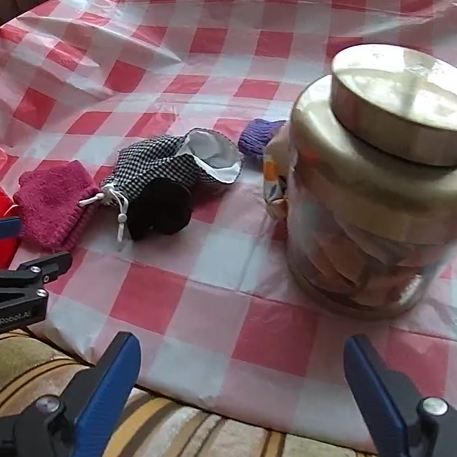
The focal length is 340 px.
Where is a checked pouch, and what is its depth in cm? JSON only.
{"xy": [150, 185], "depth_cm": 28.4}
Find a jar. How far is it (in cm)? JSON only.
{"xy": [382, 205], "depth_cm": 15.2}
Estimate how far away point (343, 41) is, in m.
0.437
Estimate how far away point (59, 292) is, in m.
0.281
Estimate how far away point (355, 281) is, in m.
0.213
